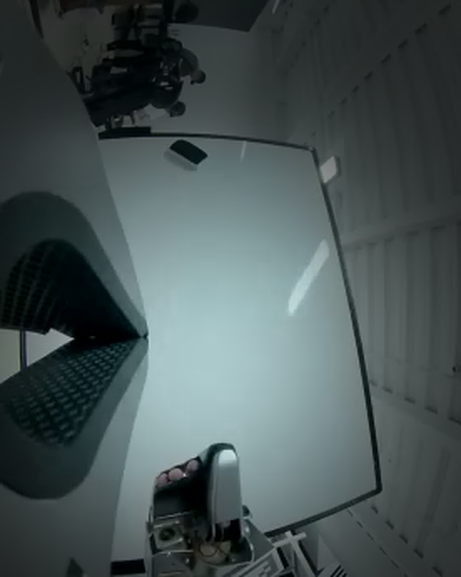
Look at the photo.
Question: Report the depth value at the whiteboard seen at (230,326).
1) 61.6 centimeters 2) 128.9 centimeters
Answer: 1)

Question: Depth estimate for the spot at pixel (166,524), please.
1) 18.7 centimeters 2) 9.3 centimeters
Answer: 1)

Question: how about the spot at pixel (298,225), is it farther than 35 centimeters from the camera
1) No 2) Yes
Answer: 2)

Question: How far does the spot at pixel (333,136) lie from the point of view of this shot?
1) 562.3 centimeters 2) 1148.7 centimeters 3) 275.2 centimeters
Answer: 3)

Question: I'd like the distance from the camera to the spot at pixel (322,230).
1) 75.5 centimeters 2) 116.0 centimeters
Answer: 1)

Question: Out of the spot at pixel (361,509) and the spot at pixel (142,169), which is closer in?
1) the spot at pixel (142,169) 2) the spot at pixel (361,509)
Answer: 1)

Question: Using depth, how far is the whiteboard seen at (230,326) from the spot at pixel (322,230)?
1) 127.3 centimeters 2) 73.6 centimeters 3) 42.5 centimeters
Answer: 3)

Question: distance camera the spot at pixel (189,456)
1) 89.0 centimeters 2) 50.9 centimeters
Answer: 2)

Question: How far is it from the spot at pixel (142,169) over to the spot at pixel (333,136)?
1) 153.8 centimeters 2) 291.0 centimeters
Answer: 2)

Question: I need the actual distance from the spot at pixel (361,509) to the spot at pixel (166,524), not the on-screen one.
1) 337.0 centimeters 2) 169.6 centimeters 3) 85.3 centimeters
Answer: 1)

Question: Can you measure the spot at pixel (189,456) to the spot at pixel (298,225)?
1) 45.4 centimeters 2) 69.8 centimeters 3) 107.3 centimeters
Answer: 2)

